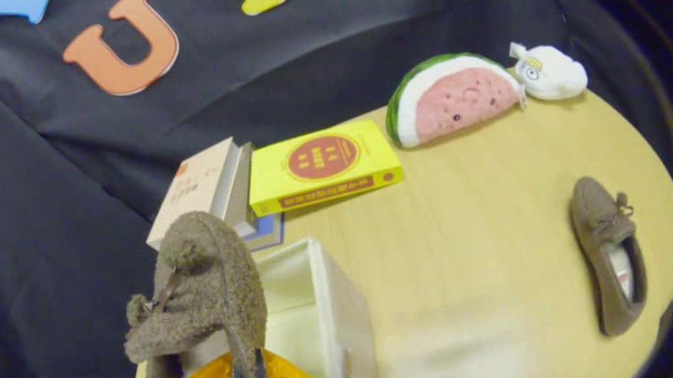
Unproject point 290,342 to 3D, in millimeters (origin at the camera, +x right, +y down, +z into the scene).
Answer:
(-48, 221, 319)

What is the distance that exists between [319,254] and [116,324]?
89.7 cm

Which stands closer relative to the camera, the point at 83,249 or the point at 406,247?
the point at 406,247

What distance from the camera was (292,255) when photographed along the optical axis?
0.858 feet

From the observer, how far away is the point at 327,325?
0.628 ft

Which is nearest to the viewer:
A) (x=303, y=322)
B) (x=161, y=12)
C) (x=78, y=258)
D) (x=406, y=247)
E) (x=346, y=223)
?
(x=303, y=322)

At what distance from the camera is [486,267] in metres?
0.328

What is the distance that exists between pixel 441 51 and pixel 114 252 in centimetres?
125.8

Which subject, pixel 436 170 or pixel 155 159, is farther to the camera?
pixel 155 159

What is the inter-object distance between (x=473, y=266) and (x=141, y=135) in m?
0.909

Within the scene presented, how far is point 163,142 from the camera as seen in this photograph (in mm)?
764

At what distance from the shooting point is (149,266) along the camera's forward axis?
83.2cm

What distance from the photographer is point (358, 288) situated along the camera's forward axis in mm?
365

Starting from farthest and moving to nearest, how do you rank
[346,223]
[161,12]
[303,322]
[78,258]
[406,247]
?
[78,258], [161,12], [346,223], [406,247], [303,322]

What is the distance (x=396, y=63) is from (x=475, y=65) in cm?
31.8

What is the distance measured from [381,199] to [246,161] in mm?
296

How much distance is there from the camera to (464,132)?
1.794ft

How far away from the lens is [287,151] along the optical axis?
571 millimetres

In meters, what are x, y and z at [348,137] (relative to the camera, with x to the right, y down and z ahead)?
(0.027, -0.116, 0.571)

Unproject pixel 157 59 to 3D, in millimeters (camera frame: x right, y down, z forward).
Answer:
(-453, -438, 622)

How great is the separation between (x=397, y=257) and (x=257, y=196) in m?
0.262

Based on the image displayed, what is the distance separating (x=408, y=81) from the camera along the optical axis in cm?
50.7

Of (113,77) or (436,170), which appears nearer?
(436,170)
